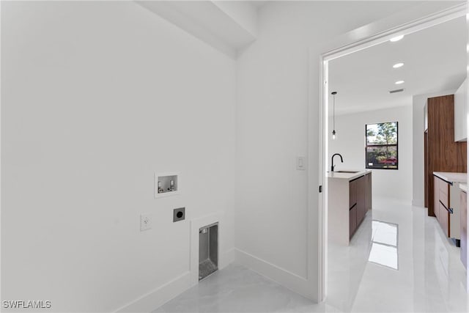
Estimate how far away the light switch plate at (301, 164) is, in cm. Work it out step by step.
Opposite edges: (301, 156), (301, 170)
True size ≈ 11.9 cm
Size in the image = 170 - 156 = 14 px
Focal length ≈ 210 px
Distance = focal length × true size / size in the image = 210 × 11.9 / 14 = 178.5 cm
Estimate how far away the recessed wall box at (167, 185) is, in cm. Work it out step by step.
Opposite edges: (154, 186), (179, 186)
True size ≈ 20.6 cm
Size in the image = 179 - 154 = 25 px
Distance = focal length × true size / size in the image = 210 × 20.6 / 25 = 173.0 cm
